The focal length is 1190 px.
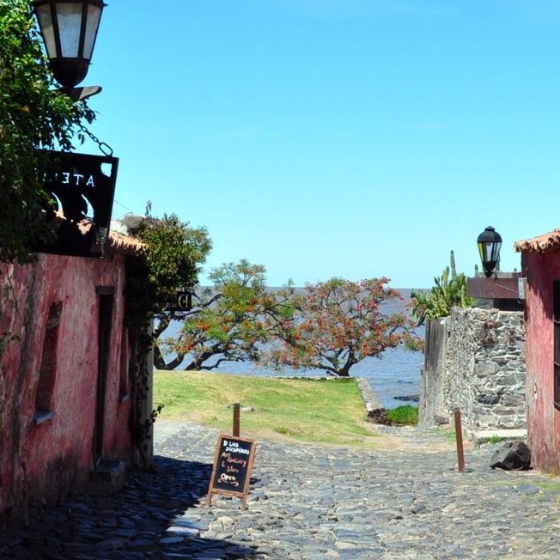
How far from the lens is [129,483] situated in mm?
13621

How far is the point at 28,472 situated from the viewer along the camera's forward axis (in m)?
9.93

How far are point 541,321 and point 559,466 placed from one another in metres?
2.23

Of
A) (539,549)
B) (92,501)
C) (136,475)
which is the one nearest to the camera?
(539,549)

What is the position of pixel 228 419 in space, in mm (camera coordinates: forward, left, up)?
(22453, 958, -2622)

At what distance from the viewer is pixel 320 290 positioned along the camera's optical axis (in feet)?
136

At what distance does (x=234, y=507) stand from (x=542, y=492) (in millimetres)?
3539

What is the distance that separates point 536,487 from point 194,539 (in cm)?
514

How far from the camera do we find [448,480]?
14.9 metres

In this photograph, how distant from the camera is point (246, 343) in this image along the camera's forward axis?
3813cm

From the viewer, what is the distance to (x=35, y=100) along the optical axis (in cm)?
745

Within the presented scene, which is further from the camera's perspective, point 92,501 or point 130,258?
point 130,258

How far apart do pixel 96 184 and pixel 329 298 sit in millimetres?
33610

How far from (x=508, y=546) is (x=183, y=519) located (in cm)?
305

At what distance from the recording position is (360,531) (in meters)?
11.0

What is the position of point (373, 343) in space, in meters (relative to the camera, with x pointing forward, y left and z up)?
(41.12, -3.23, -2.21)

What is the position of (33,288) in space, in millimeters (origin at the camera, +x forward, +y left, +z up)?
(9883, 2028, -66)

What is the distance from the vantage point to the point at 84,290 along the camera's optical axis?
40.0 ft

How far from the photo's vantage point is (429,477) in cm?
1534

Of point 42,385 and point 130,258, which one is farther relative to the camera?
point 130,258

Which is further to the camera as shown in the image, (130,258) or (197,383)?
(197,383)

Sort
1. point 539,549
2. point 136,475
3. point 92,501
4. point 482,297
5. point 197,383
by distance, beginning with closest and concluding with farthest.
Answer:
point 539,549 → point 92,501 → point 136,475 → point 482,297 → point 197,383

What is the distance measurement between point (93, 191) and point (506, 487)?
7670mm
